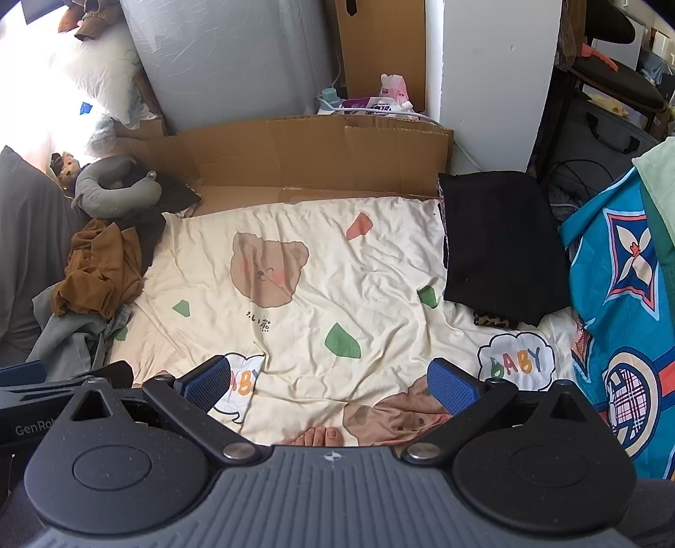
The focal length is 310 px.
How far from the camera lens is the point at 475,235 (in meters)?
0.570

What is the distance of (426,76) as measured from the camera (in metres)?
0.743

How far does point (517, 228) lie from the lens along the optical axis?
0.561 metres

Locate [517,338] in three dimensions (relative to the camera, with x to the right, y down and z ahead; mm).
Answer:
(349, 100, 523)

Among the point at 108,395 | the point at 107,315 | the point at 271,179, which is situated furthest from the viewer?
the point at 271,179

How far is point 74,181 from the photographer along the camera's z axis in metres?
0.674

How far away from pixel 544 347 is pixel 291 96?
0.817 metres

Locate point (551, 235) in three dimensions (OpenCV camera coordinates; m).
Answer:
(0.468, -0.111, 0.556)

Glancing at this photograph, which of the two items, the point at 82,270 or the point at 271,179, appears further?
the point at 271,179

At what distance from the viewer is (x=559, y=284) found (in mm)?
525

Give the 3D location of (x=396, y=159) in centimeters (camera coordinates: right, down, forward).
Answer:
(14.1, -29.6, 67.8)

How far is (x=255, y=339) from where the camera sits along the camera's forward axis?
589mm

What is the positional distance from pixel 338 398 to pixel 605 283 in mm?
560

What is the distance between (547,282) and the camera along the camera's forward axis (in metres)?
0.526

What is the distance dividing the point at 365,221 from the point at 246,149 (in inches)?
15.50

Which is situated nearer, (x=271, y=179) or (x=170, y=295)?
(x=170, y=295)

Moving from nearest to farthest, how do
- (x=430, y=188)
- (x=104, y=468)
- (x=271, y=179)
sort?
(x=104, y=468), (x=430, y=188), (x=271, y=179)

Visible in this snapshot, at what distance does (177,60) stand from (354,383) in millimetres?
884

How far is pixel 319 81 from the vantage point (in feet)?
2.476

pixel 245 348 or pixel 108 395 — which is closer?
pixel 108 395

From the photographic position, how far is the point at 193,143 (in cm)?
79.2

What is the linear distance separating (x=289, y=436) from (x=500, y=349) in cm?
40.9

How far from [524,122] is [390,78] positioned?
1.318 ft
